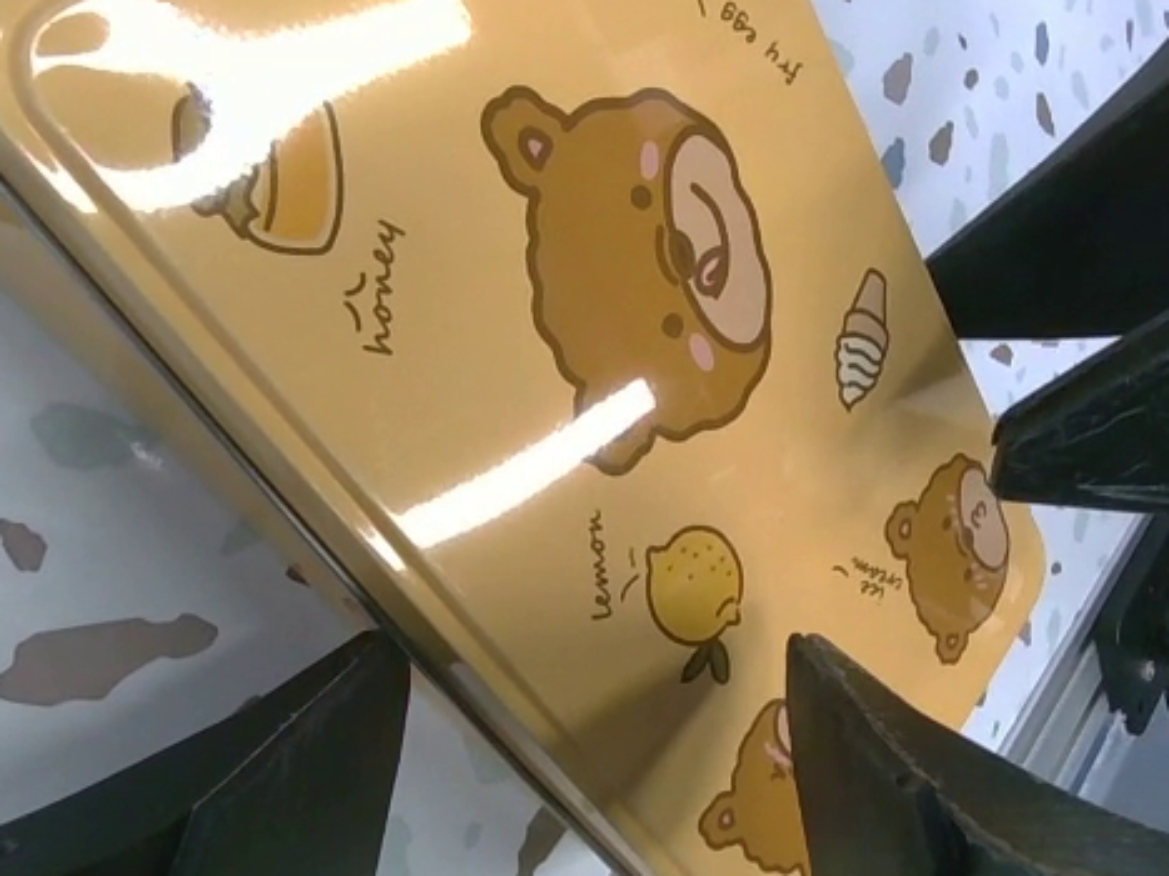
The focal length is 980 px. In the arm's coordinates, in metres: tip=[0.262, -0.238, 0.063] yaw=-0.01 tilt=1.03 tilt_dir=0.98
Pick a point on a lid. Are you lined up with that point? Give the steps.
Lid: at (484, 193)
Spot straight below the gripper: (593, 652)
Gap right in the picture ≈ -0.025 m
Gap up in the picture ≈ 0.063 m
Picture right, in the arm's axes = (cos(yaw), sin(yaw)) = (cos(-0.01), sin(-0.01)) = (1.000, -0.010)
Picture up, in the arm's axes = (-sin(yaw), cos(yaw)) = (0.010, 1.000)
Move = gap right · picture right + gap up · picture up = -0.025 · (1.000, -0.010) + 0.063 · (0.010, 1.000) = (-0.024, 0.063) m
Target = tip + move = (0.262, -0.238) + (-0.024, 0.063) = (0.238, -0.175) m
Distance to move = √((-0.024)² + 0.063²) = 0.067 m
Lined up (within 0.02 m)? 0.067 ≥ 0.02, so no
